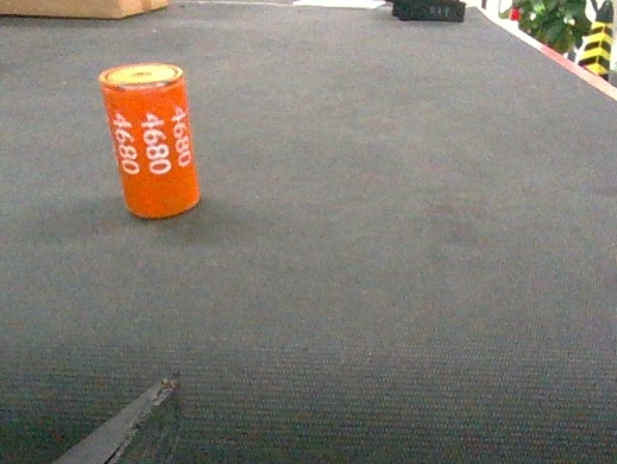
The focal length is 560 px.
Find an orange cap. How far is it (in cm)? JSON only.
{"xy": [150, 140], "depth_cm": 31.6}
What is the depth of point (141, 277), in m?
0.288
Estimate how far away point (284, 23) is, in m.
1.106
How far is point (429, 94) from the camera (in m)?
0.648
